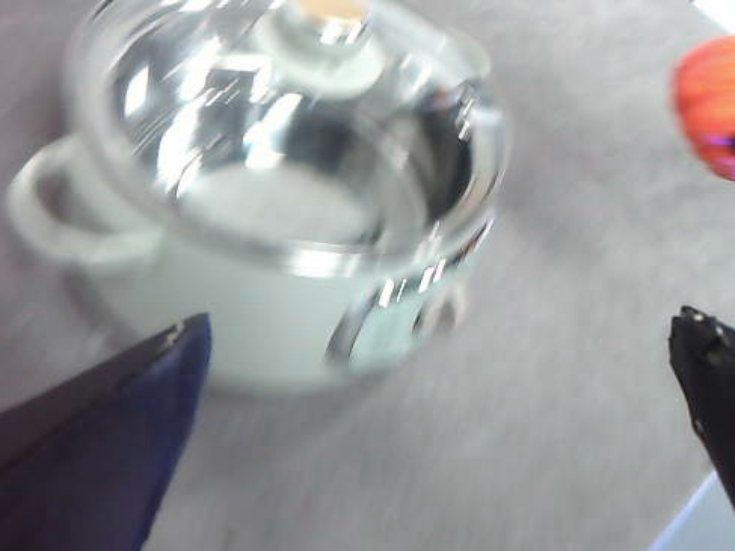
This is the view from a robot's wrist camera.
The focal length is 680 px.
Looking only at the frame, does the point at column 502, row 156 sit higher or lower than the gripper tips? higher
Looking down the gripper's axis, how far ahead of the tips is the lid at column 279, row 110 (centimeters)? 35.3 centimeters
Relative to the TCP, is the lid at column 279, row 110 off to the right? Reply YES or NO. NO
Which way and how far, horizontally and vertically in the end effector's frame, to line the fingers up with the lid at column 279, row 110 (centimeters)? left: 11.4 centimeters and down: 4.1 centimeters
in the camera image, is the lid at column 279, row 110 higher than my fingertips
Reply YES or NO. YES
